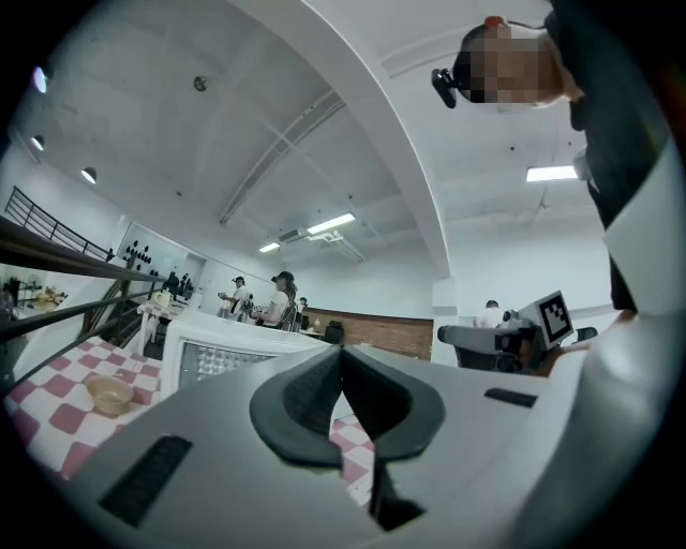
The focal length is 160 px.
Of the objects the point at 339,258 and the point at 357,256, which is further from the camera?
the point at 339,258

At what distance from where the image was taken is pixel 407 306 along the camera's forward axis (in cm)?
313.5

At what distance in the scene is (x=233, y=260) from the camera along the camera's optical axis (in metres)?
5.19

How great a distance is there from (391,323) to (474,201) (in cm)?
283.7

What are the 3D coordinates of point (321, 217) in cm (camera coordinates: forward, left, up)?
(389.0, 47.4, 132.2)

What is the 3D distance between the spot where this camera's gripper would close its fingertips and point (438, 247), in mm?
2100

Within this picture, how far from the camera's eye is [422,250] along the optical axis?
3309 millimetres

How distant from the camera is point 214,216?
461.2 centimetres

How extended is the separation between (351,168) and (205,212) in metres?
5.22

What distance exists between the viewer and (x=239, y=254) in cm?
537.0

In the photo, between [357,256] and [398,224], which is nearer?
[398,224]

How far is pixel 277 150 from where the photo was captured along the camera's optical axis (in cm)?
215.9

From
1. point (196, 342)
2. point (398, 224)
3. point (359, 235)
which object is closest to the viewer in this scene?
point (196, 342)

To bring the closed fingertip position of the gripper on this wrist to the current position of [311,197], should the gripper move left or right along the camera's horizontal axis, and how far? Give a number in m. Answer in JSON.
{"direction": "left", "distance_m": 0.630}

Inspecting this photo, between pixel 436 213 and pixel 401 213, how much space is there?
1.80 metres

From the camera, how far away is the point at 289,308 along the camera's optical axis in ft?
5.63

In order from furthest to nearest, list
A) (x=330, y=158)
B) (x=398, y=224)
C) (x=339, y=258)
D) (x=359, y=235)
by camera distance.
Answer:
(x=339, y=258)
(x=359, y=235)
(x=398, y=224)
(x=330, y=158)

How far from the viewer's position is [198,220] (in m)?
4.32

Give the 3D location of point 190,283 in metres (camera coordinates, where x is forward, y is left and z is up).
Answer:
(4.502, 5.280, -0.470)

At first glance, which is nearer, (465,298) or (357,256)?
(465,298)

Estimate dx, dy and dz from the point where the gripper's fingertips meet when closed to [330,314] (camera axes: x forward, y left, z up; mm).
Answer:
(4177, 265, -1150)

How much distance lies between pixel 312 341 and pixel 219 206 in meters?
5.47

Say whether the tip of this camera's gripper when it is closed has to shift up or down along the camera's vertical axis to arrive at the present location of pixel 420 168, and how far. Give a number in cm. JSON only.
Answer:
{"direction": "up", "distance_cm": 76.3}

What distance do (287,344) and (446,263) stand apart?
2.46 m

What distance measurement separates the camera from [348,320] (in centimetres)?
388.7

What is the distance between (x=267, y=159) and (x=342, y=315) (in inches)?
150.06

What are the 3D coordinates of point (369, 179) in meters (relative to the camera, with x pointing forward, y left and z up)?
(2.572, -0.505, 1.575)
